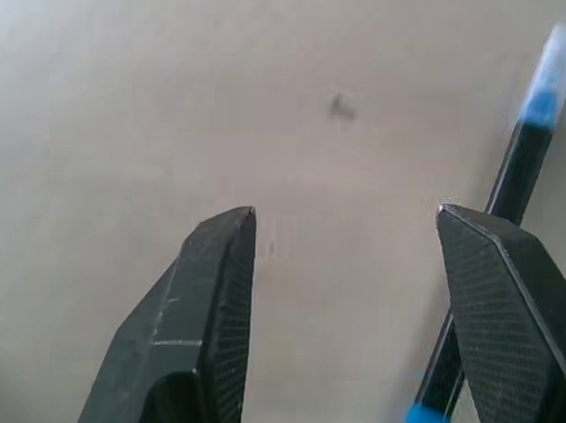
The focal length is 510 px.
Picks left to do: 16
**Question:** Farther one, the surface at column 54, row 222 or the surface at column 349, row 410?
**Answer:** The surface at column 54, row 222

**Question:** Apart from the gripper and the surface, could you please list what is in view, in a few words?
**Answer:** Black pen-like stick with blue ends, small dark mark

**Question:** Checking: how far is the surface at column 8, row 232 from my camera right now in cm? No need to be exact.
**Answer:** 15 centimeters

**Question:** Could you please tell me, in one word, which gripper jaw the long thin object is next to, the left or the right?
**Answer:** Right

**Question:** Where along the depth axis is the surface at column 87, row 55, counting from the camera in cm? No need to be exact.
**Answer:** 15 centimeters

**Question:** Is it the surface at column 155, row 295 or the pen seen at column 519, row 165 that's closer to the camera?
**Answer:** The surface at column 155, row 295

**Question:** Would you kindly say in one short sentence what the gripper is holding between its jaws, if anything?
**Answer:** The gripper is not holding anything between its jaws.

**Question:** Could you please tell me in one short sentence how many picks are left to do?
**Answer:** There are 16 picks left to do.

